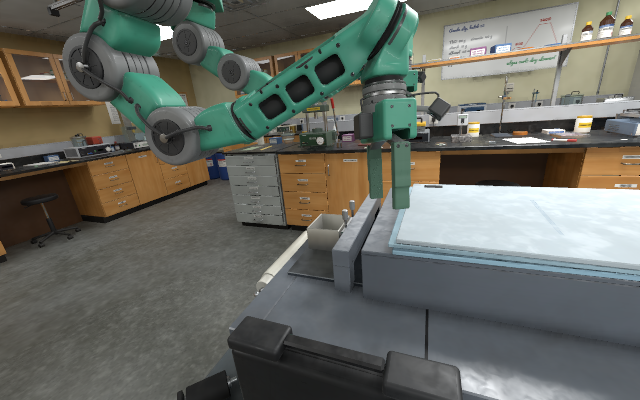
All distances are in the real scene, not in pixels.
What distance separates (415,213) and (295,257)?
0.414 m

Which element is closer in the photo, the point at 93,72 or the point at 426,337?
the point at 93,72

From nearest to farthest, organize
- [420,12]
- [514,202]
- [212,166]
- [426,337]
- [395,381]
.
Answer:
1. [395,381]
2. [426,337]
3. [514,202]
4. [420,12]
5. [212,166]

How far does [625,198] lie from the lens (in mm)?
722

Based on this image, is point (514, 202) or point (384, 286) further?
point (514, 202)

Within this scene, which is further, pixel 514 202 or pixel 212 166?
pixel 212 166

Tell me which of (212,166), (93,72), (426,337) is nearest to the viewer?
(93,72)

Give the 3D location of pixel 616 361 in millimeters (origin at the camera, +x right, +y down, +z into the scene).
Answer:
(525, 286, 477)

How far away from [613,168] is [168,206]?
16.635ft

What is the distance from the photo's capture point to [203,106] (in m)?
5.912

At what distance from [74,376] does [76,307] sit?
781 millimetres

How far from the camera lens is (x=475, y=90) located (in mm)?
4041

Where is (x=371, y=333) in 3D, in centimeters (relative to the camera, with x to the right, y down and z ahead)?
(11.1, 28.8, 58.0)

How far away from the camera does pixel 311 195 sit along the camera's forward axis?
2717 mm

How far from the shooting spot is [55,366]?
155.1 cm

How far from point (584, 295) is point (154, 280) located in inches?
105.78

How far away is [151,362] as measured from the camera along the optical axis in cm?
152.2

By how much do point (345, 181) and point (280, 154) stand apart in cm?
70.2

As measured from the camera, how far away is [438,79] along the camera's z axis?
13.666ft

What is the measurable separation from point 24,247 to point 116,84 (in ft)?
14.149

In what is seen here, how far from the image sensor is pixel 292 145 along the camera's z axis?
119.91 inches

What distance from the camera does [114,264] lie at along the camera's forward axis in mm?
2643

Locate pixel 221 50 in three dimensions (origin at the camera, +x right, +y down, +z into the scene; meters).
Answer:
(-0.299, -0.453, 0.816)
